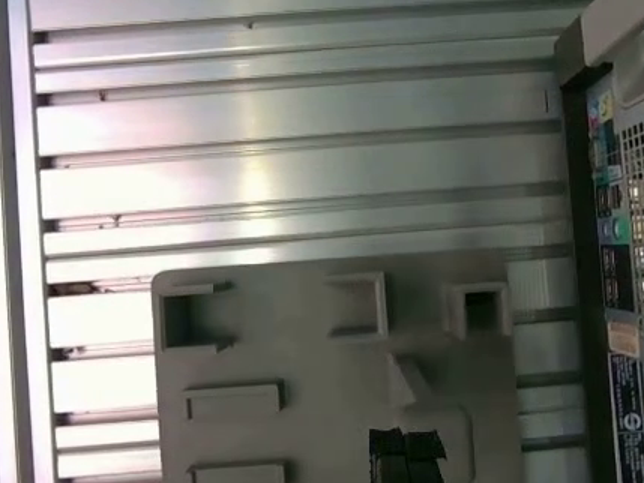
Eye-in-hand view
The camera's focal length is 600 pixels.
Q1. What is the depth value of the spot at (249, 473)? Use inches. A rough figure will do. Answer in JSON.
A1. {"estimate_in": 14}

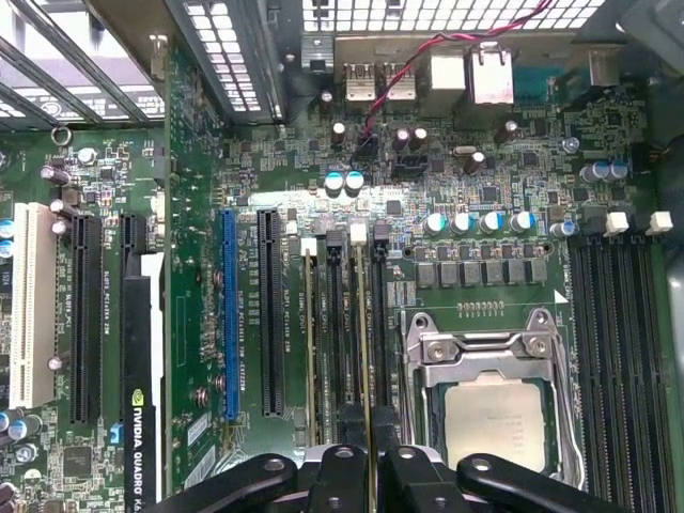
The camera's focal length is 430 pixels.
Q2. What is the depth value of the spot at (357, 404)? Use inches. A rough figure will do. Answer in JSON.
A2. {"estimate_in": 6}

